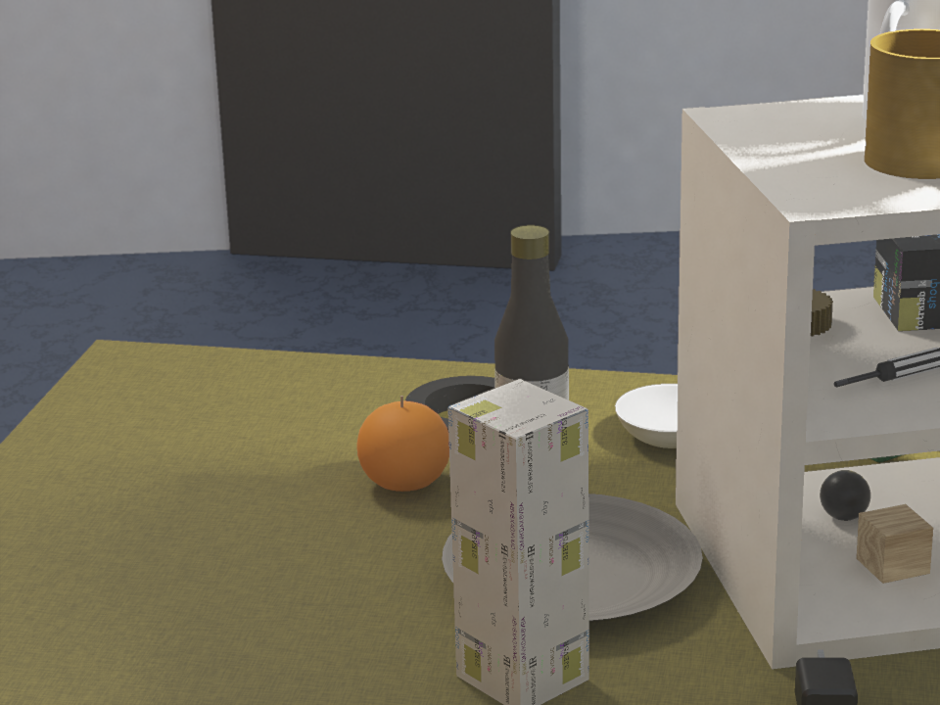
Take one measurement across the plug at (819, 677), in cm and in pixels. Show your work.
True size: about 3.9 cm
Edges: (795, 677), (853, 677)
Apparent size = 853 - 795 = 58 px
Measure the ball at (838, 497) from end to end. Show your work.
True size: about 4.0 cm
Edges: (822, 506), (868, 483)
Apparent size = sqrt((868 - 822)^2 + (506 - 483)^2) = 51 px
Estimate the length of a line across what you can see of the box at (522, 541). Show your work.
True size: about 9.3 cm
Edges: (452, 542), (587, 541)
Apparent size = sqrt((587 - 452)^2 + (542 - 541)^2) = 135 px
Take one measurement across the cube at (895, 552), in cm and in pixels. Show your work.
True size: about 5.5 cm
Edges: (887, 507), (901, 579)
Apparent size = sqrt((901 - 887)^2 + (579 - 507)^2) = 73 px
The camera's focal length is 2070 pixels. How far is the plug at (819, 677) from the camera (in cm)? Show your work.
Distance = focal length * true size / apparent size = 2070 * 3.9 / 58 = 139.2 cm
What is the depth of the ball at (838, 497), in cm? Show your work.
Distance = focal length * true size / apparent size = 2070 * 4.0 / 51 = 162.4 cm
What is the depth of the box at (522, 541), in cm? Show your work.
Distance = focal length * true size / apparent size = 2070 * 9.3 / 135 = 142.6 cm
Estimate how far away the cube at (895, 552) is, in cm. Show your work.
Distance = focal length * true size / apparent size = 2070 * 5.5 / 73 = 156.0 cm
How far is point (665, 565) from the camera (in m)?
1.592
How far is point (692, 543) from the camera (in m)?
1.600
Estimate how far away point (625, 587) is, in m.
1.576
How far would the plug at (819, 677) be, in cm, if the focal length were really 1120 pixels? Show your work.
Distance = focal length * true size / apparent size = 1120 * 3.9 / 58 = 75.3 cm
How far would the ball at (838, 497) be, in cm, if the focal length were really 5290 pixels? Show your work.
Distance = focal length * true size / apparent size = 5290 * 4.0 / 51 = 414.9 cm
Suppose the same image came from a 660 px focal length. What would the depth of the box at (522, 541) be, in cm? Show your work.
Distance = focal length * true size / apparent size = 660 * 9.3 / 135 = 45.5 cm
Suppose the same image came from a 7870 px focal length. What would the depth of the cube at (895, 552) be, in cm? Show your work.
Distance = focal length * true size / apparent size = 7870 * 5.5 / 73 = 592.9 cm
